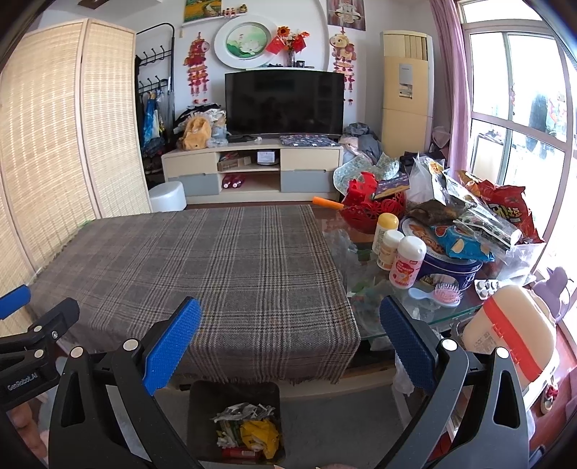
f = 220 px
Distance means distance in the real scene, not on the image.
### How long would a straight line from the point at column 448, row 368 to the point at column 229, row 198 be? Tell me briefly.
Around 184.7 centimetres, point to point.

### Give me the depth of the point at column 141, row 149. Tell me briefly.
Approximately 172.2 centimetres.

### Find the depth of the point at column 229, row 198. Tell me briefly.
It's roughly 177.9 centimetres from the lens.

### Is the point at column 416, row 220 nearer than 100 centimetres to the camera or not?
yes

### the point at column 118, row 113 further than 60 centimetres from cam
yes

